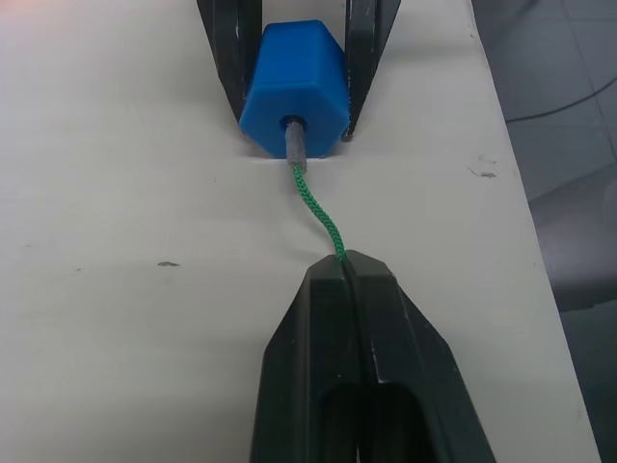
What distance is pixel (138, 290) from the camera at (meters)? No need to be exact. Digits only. 0.11
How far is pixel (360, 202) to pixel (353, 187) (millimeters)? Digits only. 6
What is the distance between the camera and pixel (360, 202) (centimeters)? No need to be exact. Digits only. 11
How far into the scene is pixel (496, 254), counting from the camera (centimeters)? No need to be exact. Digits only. 11
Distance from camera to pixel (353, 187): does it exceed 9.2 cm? yes
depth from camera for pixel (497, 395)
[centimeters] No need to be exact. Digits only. 9
